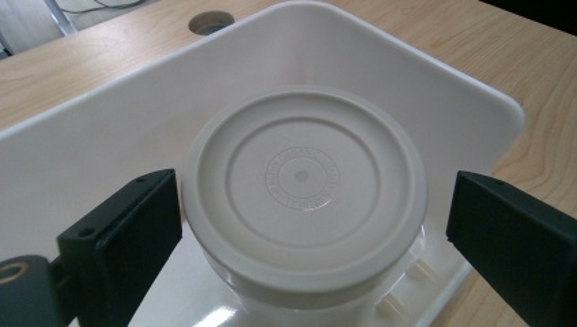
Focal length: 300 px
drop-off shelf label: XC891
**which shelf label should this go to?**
XC891

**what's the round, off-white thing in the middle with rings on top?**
a container with a lid

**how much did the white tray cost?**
can't tell from a photo

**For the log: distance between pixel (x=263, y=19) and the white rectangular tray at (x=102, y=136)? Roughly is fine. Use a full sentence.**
Between pixel (x=263, y=19) and the white rectangular tray at (x=102, y=136), the distance is 95 mm.

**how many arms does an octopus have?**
an octopus has eight arms.

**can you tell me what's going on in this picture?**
a dark two-fingered gripper is over a white tray on a wood-look table, with a round lidded container between its fingers.

